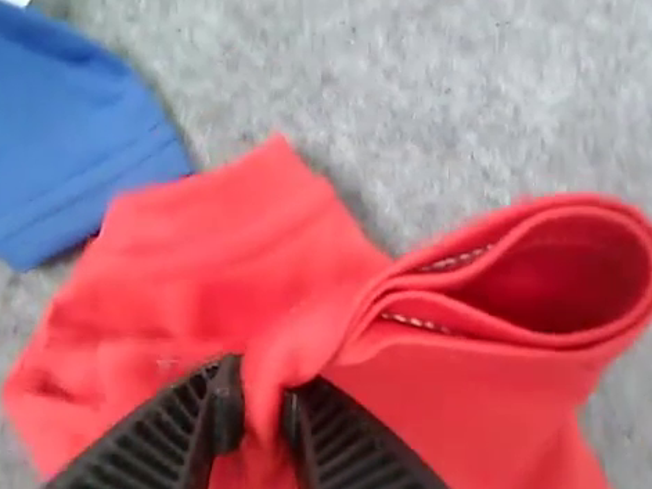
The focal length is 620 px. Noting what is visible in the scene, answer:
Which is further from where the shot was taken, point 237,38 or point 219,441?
point 237,38

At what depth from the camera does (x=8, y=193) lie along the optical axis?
0.600 feet

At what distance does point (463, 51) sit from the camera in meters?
0.224

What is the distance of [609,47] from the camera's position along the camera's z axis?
232 mm

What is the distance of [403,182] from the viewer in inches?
8.46

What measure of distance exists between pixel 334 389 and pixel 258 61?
0.425 ft

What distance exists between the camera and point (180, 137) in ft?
0.674

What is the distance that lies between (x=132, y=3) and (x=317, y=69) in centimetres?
6.5

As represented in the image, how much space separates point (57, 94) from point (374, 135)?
10.2 centimetres

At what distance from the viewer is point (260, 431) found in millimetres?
123

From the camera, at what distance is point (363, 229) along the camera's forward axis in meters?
0.210

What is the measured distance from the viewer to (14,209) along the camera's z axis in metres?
0.181

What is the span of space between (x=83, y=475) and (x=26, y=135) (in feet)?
0.432

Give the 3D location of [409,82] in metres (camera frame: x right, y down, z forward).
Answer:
(0.029, -0.056, 0.220)

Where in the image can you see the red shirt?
[166,287]

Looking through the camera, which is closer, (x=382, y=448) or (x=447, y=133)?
(x=382, y=448)

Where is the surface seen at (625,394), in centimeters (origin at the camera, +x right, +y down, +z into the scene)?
(10.2, 5.1, 21.6)
